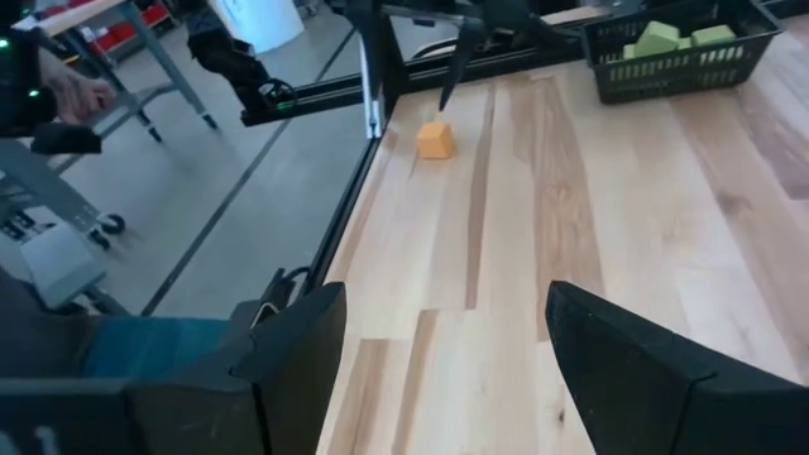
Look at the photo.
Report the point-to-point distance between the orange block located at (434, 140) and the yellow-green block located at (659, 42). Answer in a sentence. I'd say 9.8 in.
